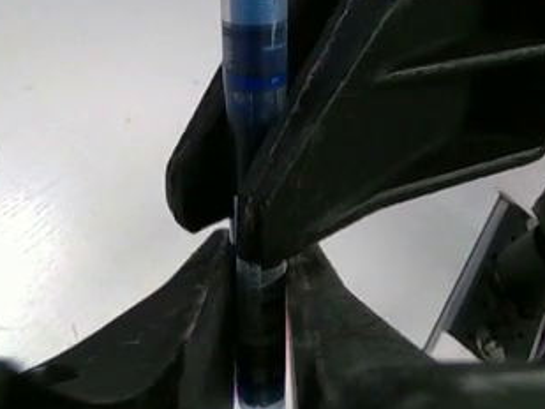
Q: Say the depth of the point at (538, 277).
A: 56.8 cm
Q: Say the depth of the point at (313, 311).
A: 9.8 cm
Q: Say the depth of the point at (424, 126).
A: 13.4 cm
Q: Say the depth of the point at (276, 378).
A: 12.8 cm
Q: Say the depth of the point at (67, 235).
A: 44.9 cm
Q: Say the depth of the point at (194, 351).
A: 8.7 cm
